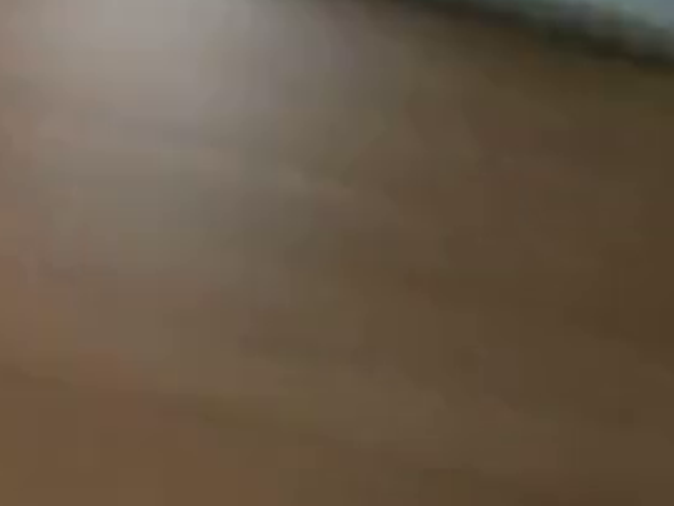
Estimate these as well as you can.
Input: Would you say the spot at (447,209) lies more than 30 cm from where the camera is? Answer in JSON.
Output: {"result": true}
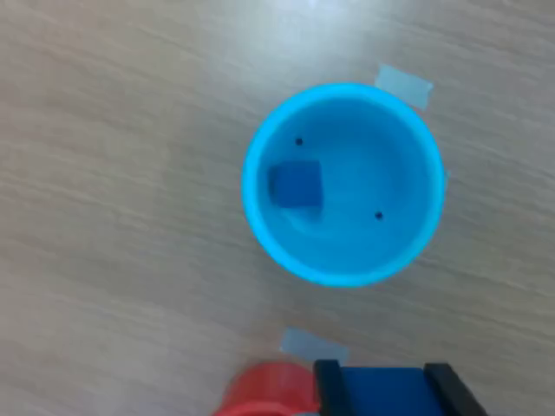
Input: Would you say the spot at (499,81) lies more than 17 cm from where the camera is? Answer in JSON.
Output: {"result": true}
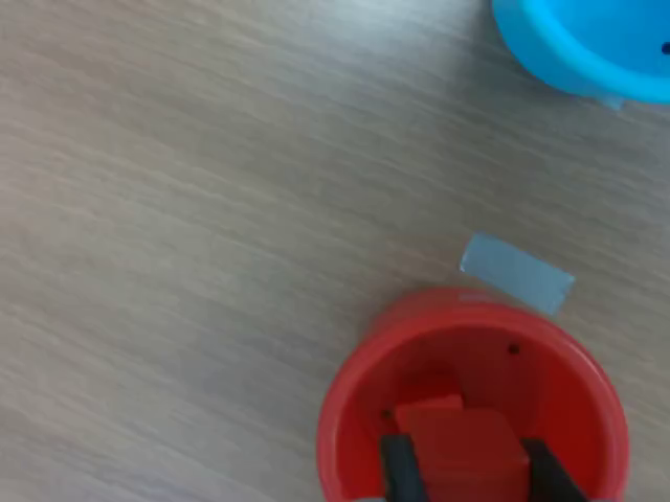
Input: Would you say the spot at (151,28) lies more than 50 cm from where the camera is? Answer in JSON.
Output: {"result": false}
